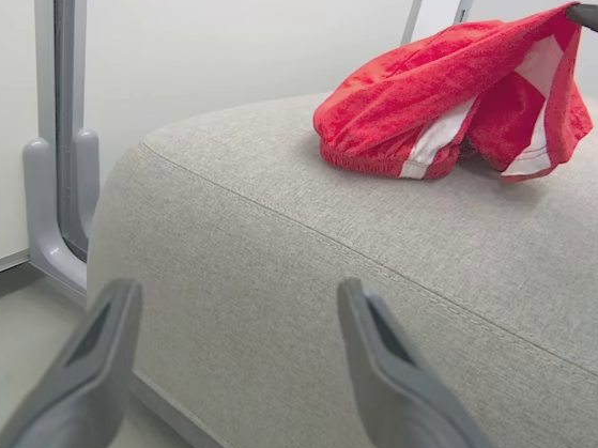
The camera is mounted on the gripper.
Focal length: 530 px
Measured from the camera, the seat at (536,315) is 321 mm away.
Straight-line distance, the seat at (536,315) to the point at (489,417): 67 mm.
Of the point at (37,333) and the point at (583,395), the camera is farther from the point at (37,333).
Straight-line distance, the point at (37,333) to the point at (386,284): 557 mm.
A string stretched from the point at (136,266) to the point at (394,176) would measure 239 mm.
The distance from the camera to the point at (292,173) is 427 mm.
